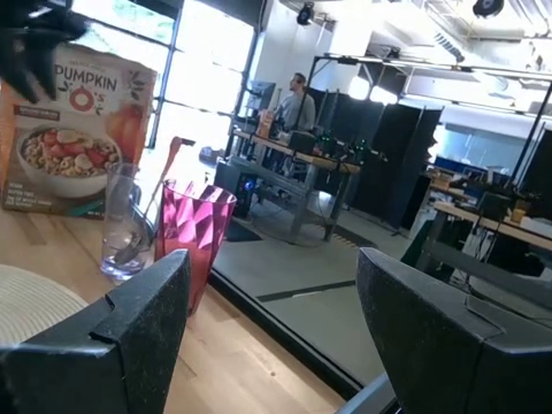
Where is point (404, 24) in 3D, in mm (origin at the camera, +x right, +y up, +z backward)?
(1772, 2532, -5329)

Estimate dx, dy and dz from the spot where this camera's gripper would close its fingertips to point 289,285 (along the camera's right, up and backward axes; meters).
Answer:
(0.091, -0.567, -2.704)

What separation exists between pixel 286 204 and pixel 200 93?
2110 mm

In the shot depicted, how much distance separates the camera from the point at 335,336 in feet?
7.660

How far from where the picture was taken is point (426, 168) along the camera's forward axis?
14.231ft

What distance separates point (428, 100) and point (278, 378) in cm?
584.0

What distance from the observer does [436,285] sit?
86 millimetres

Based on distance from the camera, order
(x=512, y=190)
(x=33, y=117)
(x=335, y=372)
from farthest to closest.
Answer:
1. (x=512, y=190)
2. (x=33, y=117)
3. (x=335, y=372)

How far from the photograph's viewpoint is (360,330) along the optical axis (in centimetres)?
253.8

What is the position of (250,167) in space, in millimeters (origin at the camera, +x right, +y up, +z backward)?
(-250, 375, -3563)

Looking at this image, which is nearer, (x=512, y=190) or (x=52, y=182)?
(x=52, y=182)

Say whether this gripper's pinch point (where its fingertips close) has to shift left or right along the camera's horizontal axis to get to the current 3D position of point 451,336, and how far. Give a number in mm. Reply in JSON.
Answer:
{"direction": "right", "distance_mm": 29}

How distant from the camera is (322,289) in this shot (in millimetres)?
2969

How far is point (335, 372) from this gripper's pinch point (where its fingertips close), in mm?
361

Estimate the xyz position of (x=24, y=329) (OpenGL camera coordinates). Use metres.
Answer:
(-0.238, -0.116, -0.338)

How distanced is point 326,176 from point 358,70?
2.414 metres

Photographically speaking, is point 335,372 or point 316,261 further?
point 316,261

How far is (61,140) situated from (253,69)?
4818 mm

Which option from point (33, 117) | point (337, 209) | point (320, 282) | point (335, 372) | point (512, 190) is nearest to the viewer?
point (335, 372)

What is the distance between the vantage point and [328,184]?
411.4 cm

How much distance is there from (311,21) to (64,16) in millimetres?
5421

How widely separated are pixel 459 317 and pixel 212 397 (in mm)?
333

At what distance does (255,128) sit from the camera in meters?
3.539

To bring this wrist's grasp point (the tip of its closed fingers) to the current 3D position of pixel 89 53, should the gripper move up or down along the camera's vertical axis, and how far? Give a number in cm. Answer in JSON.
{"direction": "up", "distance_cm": 26.1}

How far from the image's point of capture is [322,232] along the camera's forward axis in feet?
14.568

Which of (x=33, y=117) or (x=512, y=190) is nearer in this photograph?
(x=33, y=117)

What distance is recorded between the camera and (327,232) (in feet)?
13.876
